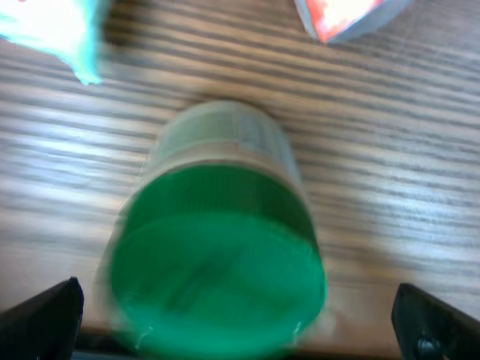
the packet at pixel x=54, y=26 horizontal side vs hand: left
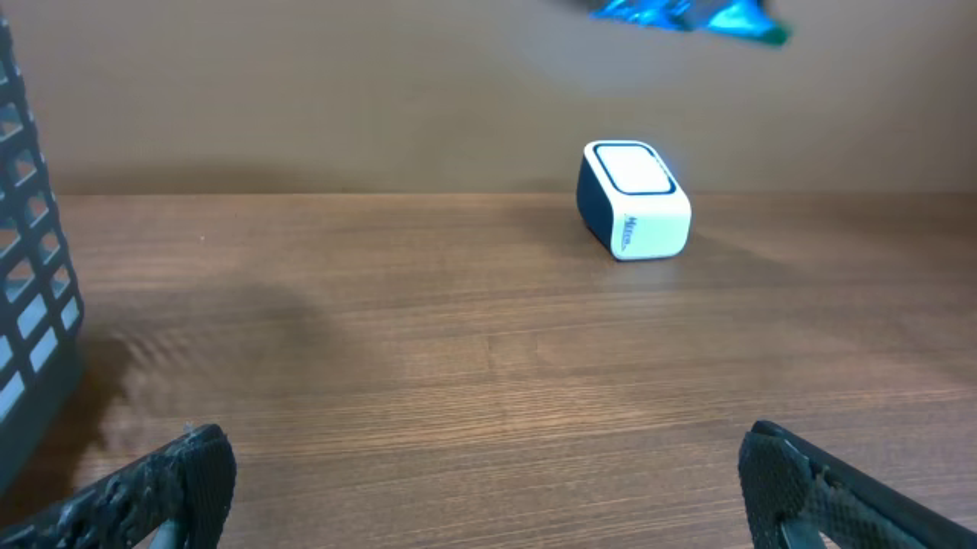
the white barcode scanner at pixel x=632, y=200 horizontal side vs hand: right
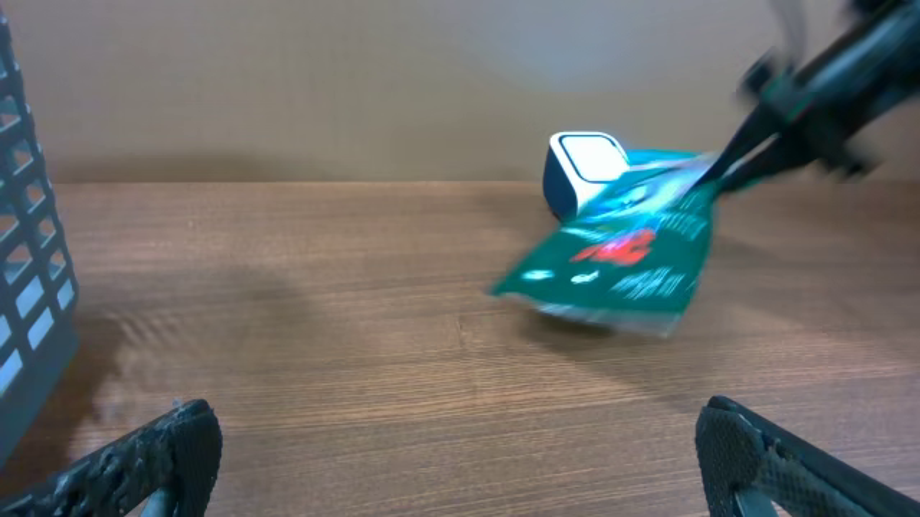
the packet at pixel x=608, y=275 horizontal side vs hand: right
